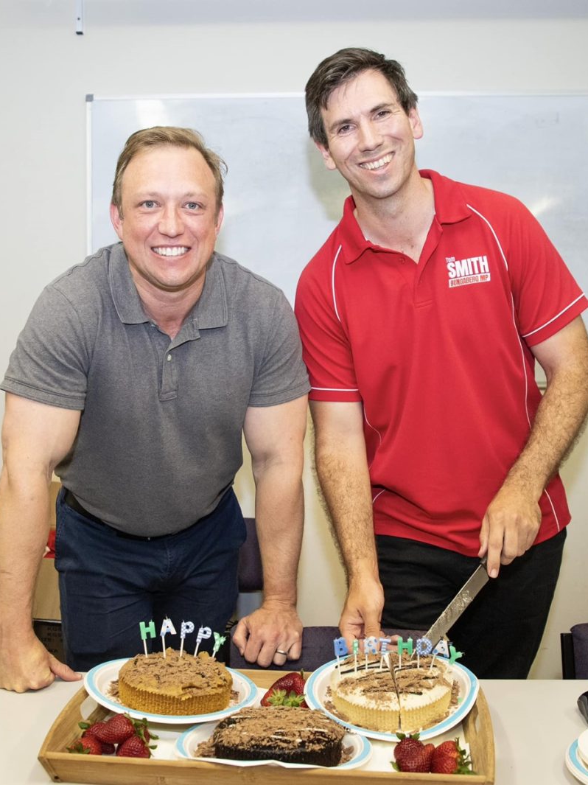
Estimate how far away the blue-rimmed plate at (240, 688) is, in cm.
140.7
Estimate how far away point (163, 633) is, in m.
1.509
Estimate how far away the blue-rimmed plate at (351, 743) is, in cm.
123.4
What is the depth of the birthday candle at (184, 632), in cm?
147.3
